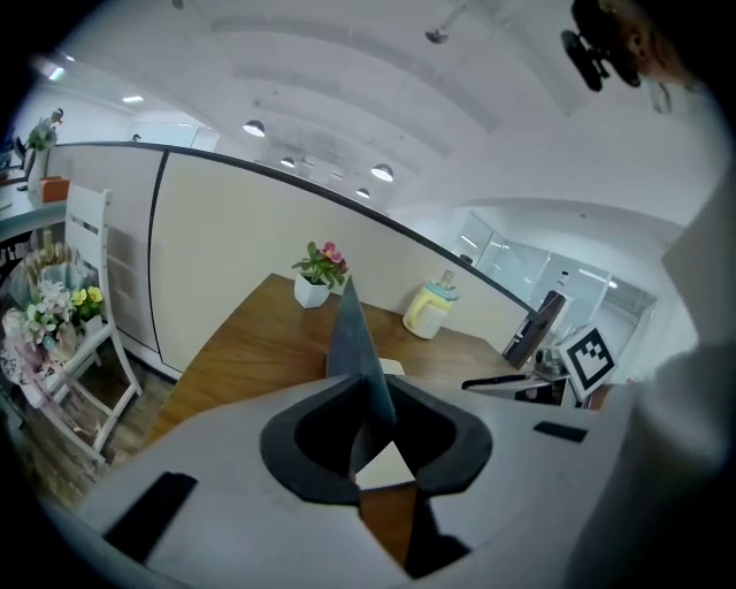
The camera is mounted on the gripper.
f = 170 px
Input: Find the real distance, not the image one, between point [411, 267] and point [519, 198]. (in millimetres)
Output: 2249 mm.
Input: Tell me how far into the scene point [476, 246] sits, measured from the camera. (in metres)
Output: 3.566 m.
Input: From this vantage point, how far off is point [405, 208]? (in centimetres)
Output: 439.7 cm.
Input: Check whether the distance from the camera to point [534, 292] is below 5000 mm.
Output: Yes.
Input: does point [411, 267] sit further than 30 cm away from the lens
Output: Yes.
